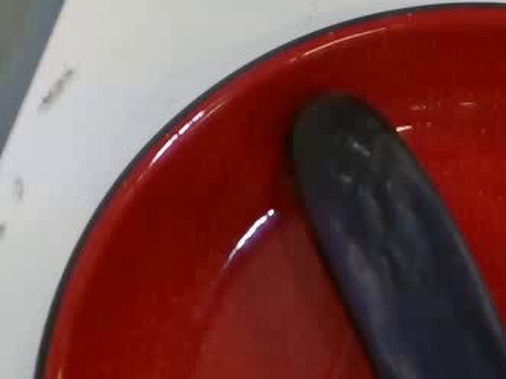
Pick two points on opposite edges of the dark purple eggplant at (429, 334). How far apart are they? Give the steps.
Real size ≈ 3.8 cm
Opposite edges: (372, 362), (493, 304)
Apparent size = sqrt((493 - 372)^2 + (362 - 304)^2) = 134 px
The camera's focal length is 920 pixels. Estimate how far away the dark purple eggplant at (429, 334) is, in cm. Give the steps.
Depth = focal length * real size / apparent size = 920 * 3.8 / 134 = 26.1 cm
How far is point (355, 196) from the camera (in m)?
0.268
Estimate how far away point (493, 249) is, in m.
0.301
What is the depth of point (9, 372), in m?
0.295
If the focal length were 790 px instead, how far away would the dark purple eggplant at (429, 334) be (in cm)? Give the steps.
Depth = focal length * real size / apparent size = 790 * 3.8 / 134 = 22.4 cm
